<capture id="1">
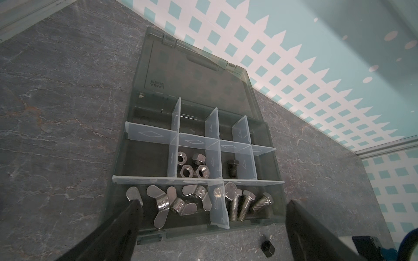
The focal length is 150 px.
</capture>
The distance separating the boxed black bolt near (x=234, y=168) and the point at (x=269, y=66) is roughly 33.2 centimeters.
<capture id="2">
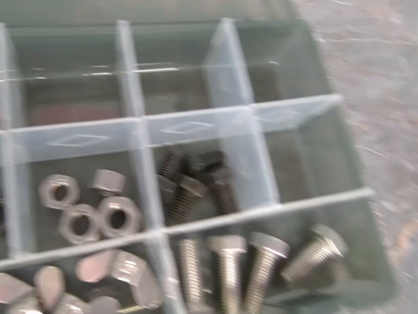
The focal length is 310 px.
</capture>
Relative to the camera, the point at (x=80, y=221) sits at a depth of 19.7 centimeters.
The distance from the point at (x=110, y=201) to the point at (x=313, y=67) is 18.1 centimeters.
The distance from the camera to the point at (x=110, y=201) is 19.1 centimeters.
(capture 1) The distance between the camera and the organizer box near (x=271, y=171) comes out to 32.1 centimeters.
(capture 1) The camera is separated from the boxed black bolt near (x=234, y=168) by 30.2 centimeters.
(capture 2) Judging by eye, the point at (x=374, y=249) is 22.4 centimeters from the camera.
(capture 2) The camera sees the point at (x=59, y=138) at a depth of 17.8 centimeters.
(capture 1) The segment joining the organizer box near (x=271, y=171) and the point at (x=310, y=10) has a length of 36.2 centimeters.
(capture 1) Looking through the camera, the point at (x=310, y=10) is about 34.2 centimeters away.
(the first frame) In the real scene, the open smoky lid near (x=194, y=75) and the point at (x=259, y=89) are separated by 27.0 centimeters, point to point.
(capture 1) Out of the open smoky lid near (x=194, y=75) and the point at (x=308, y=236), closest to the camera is the point at (x=308, y=236).
